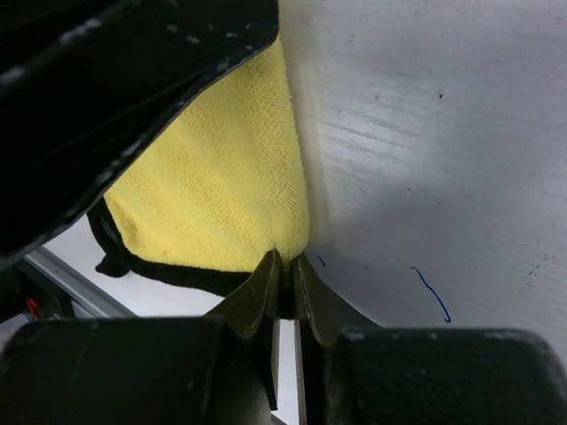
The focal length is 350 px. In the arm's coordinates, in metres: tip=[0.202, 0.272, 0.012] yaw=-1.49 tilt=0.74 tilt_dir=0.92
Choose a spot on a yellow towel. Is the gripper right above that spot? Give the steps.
Yellow towel: pixel (213, 197)
Going straight down, the gripper lands at: (294, 254)
Error right in the image ≈ -0.035 m
Error up in the image ≈ 0.023 m
Image right, in the arm's axes = (cos(yaw), sin(yaw)) = (cos(-1.49), sin(-1.49)) = (0.081, -0.997)
Image up, in the arm's axes = (-sin(yaw), cos(yaw)) = (0.997, 0.081)
Move = error right · image right + error up · image up = -0.035 · (0.081, -0.997) + 0.023 · (0.997, 0.081) = (0.020, 0.037) m
New position = tip + move = (0.202, 0.272) + (0.020, 0.037) = (0.222, 0.309) m
Distance to move = √(0.020² + 0.037²) = 0.042 m
Lined up (within 0.02 m)? 0.042 ≥ 0.02, so no
